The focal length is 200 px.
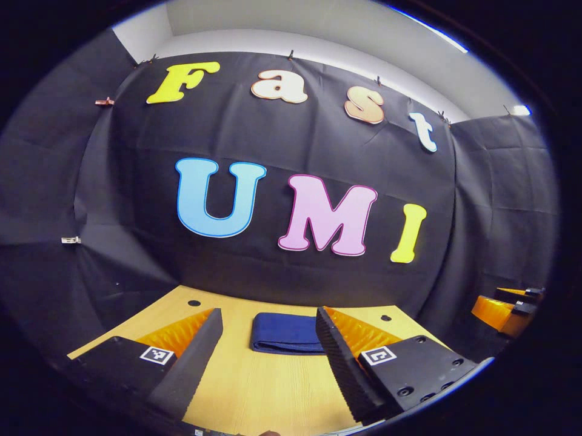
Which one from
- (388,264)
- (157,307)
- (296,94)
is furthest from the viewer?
(388,264)

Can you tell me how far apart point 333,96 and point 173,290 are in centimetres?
122.2

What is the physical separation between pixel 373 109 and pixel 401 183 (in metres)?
0.41

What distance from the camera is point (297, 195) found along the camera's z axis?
70.6 centimetres

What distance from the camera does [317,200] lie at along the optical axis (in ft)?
2.35

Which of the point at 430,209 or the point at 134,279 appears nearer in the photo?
the point at 134,279

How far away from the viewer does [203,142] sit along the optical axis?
2.044ft

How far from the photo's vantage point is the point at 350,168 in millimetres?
718

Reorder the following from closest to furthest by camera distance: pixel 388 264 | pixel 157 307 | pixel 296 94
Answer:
1. pixel 157 307
2. pixel 296 94
3. pixel 388 264

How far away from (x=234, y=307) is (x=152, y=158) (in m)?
0.78

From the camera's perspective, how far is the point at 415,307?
0.87m

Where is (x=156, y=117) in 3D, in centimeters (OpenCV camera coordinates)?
(-55.5, -49.6, 56.9)

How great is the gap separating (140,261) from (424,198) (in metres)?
1.36

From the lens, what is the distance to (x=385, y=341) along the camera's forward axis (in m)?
0.08

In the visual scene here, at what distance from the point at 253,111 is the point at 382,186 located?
0.62 meters

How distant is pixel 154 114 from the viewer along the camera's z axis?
564 mm

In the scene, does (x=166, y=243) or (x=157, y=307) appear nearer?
(x=157, y=307)

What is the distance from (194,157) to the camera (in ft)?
2.05

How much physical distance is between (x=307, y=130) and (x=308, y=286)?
72.2 centimetres

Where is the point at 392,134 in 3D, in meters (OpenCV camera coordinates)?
(0.478, -0.433, 0.731)

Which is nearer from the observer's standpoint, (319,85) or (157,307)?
(157,307)

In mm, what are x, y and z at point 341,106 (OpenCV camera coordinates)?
(233, -547, 692)

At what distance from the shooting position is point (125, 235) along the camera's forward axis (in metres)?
0.61
